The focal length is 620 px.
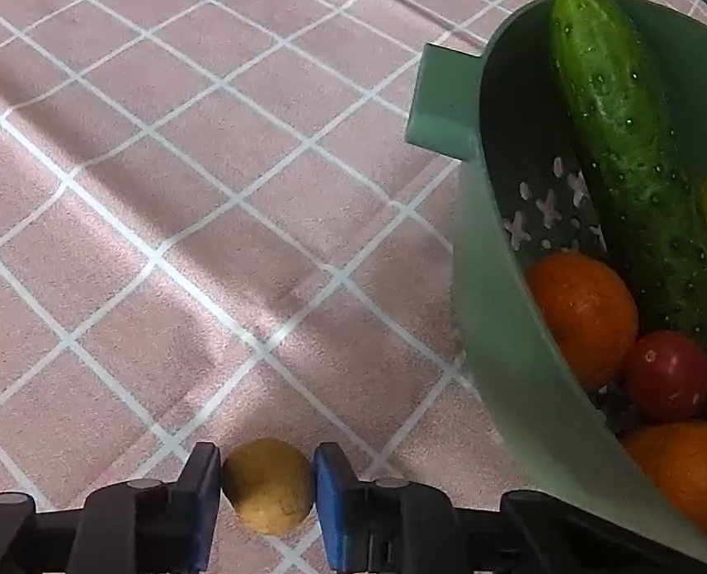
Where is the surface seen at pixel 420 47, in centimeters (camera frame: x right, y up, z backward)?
(3.2, 10.9, -26.6)

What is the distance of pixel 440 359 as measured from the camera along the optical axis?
19.5 cm

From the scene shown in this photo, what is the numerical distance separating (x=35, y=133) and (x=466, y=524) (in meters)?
0.198

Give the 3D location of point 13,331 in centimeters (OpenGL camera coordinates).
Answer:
(-10.4, -1.3, -17.0)

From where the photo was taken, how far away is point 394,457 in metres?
0.176

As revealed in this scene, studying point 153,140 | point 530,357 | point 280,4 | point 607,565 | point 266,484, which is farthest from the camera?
point 280,4

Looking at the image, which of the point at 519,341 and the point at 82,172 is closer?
the point at 519,341

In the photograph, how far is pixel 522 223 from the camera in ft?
0.647

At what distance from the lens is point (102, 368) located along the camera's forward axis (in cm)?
17.0

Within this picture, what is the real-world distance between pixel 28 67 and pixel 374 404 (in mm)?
196

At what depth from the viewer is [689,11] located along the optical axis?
14.57 inches

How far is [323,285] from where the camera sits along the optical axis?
0.648ft

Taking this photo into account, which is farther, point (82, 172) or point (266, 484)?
point (82, 172)

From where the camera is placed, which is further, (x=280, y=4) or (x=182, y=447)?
(x=280, y=4)

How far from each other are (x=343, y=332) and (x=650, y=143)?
11.0cm

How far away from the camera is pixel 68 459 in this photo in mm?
155

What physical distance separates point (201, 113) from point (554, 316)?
0.147m

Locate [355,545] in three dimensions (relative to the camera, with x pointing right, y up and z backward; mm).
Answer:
(1, -48, -108)

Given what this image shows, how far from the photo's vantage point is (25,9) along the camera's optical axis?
0.241 metres

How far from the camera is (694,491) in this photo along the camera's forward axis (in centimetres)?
14.4

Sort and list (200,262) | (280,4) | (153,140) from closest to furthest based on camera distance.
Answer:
1. (200,262)
2. (153,140)
3. (280,4)

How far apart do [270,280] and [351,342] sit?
0.032m

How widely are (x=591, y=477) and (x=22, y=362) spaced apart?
0.157 meters
